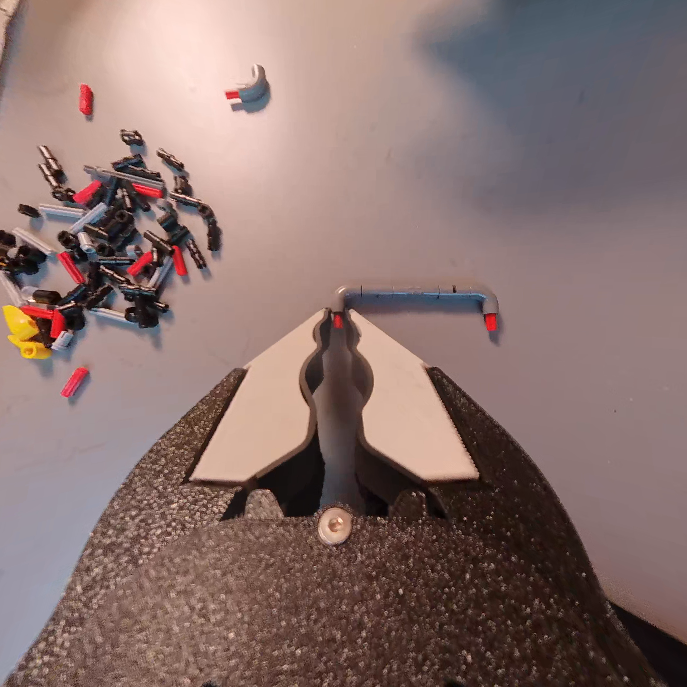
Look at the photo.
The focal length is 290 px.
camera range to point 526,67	16.9 centimeters.
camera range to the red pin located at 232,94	16.1 centimeters.
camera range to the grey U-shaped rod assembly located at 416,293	15.4 centimeters.
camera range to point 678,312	15.7 centimeters.
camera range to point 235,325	15.5 centimeters.
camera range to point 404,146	16.5 centimeters.
